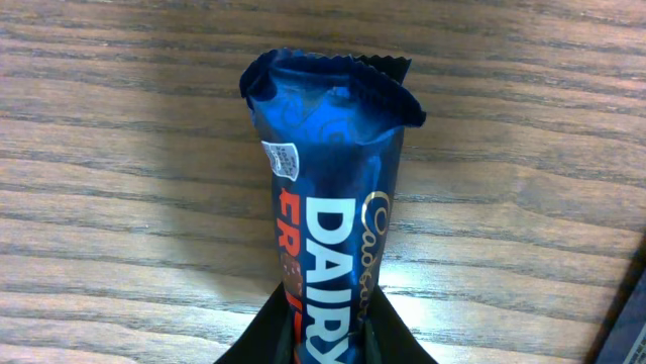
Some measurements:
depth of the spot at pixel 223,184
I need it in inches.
~3.4 inches.
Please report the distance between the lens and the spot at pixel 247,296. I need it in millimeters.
~98 millimeters.
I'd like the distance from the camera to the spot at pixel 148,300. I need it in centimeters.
~9.8 centimeters.
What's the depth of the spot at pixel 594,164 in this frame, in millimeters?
~88 millimeters.
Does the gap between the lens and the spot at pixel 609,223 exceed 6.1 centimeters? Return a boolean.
True
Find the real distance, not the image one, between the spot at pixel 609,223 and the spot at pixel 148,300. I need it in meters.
~0.137 meters.
